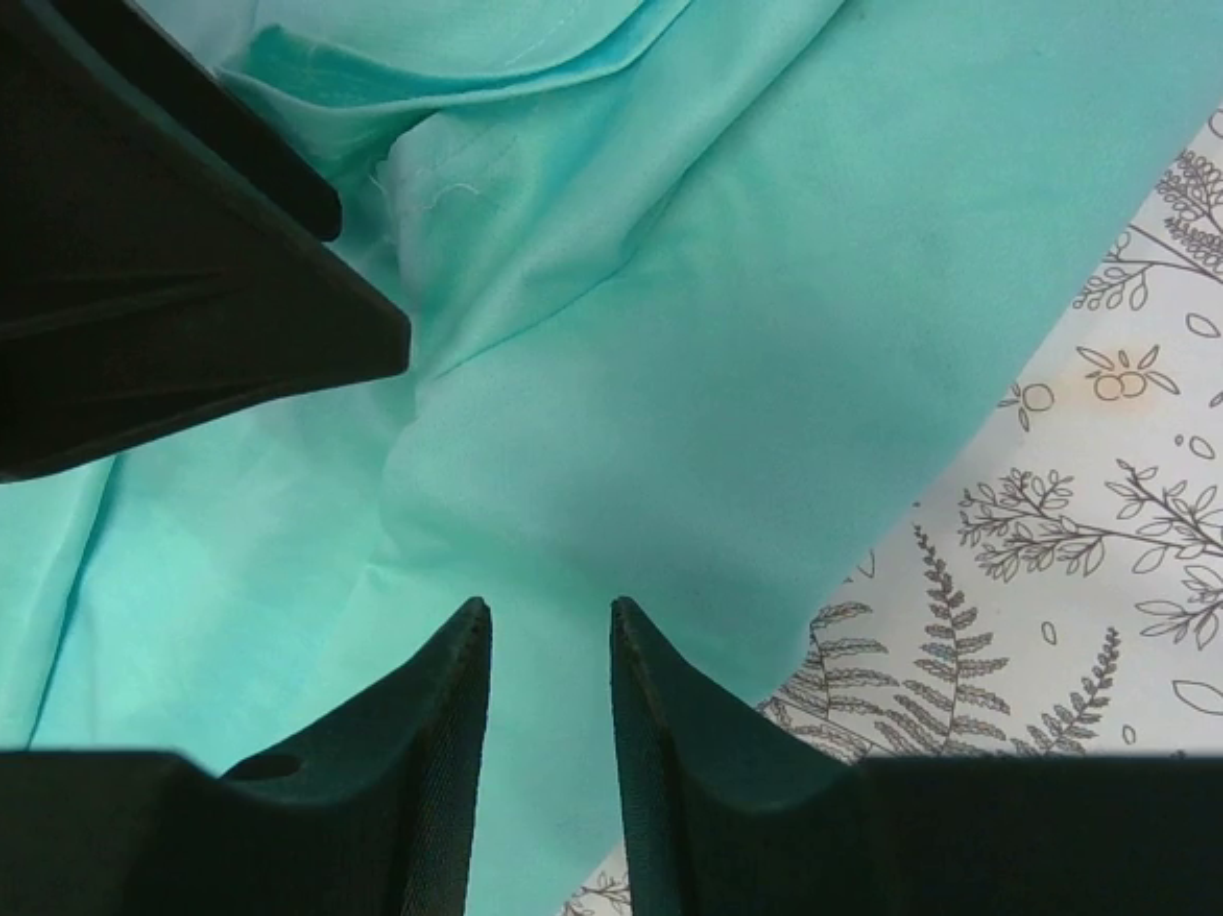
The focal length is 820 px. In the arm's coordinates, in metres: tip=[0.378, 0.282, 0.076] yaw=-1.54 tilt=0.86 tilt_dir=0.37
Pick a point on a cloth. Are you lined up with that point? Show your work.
Cloth: at (725, 259)
Where the gripper would land if lowered straight down: (614, 581)
Offset right in the image ≈ 0.022 m
Offset up in the image ≈ 0.071 m
Image right, in the arm's axes = (cos(yaw), sin(yaw)) = (cos(-1.54), sin(-1.54)) = (0.031, -1.000)
Image up, in the arm's axes = (-sin(yaw), cos(yaw)) = (1.000, 0.031)
Move = offset right × image right + offset up × image up = 0.022 × (0.031, -1.000) + 0.071 × (1.000, 0.031) = (0.072, -0.020) m
Target = tip + move = (0.378, 0.282) + (0.072, -0.020) = (0.450, 0.262) m
Length of the move = √(0.072² + (-0.020)²) = 0.075 m
Lined up (within 0.02 m)? 0.075 ≥ 0.02, so no
